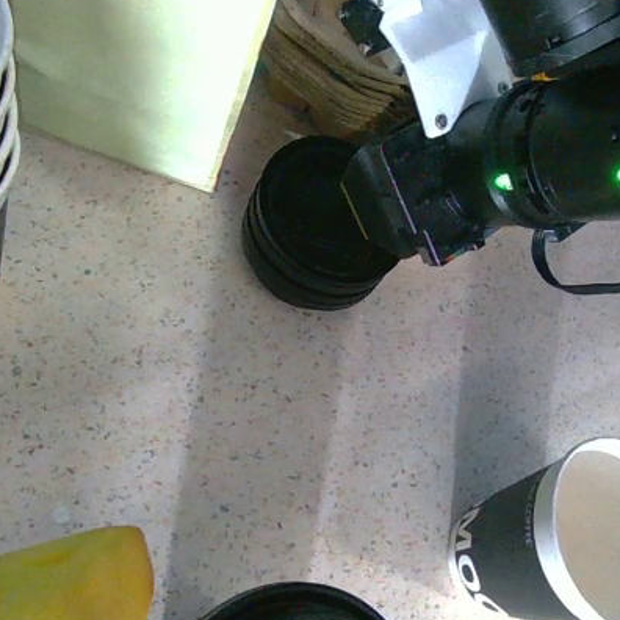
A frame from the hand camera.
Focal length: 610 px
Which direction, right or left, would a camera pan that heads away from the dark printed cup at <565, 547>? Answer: left
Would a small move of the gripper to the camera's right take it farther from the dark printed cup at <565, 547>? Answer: no
